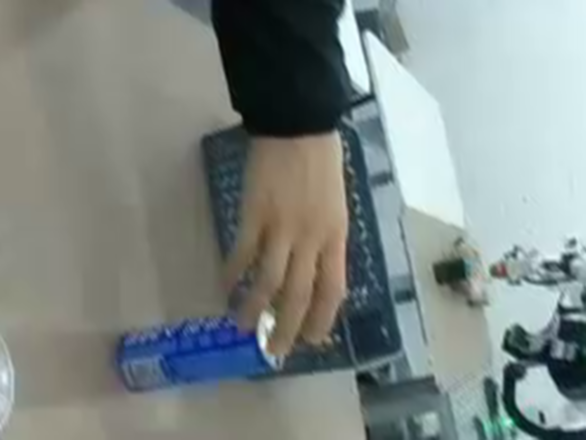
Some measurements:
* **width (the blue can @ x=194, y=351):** 2.0 inches.
